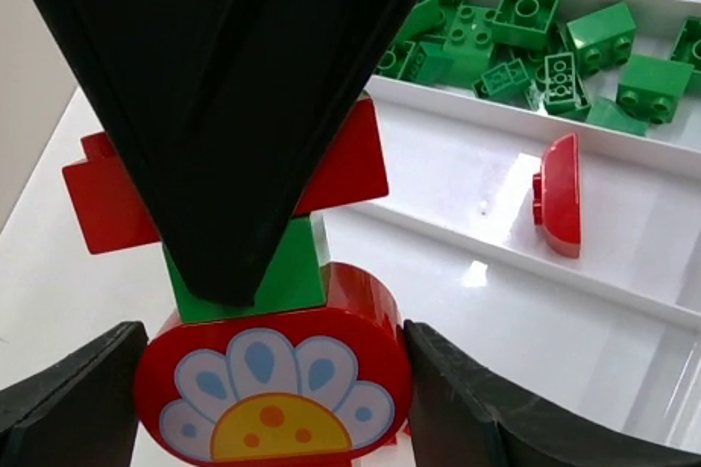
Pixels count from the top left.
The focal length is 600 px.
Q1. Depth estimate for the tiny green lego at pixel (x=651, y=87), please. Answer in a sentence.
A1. Relative to the camera, the tiny green lego at pixel (x=651, y=87) sits at a depth of 316 mm.

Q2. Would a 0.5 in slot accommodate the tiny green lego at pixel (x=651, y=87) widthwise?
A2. no

